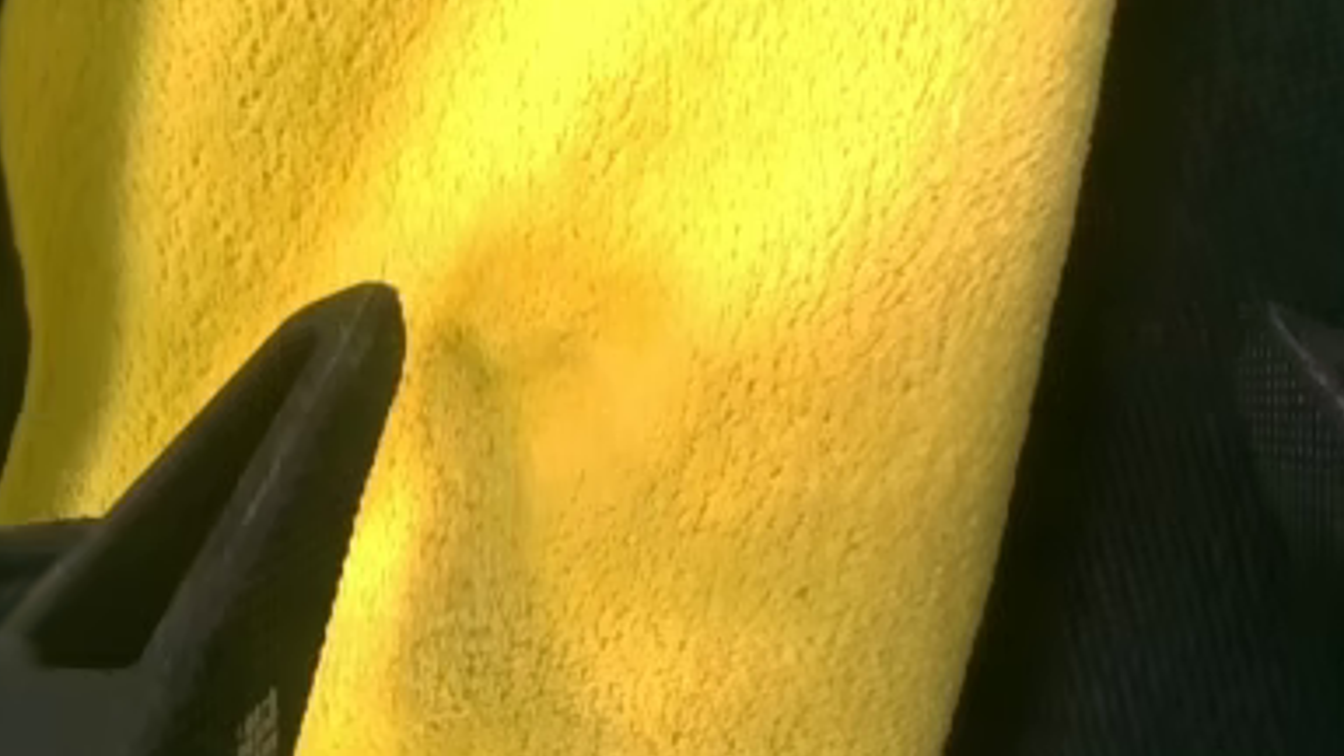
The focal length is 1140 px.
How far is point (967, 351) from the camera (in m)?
0.12
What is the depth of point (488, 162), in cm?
13.6
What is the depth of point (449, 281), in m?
0.14
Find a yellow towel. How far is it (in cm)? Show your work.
Pixel: (624, 264)
Edge pixels: (4, 174), (1039, 372)
Apparent size = sqrt((1039 - 4)^2 + (372 - 174)^2) = 1054 px
True size: about 12.6 cm
Depth = focal length * true size / apparent size = 1140 * 12.6 / 1054 = 13.6 cm
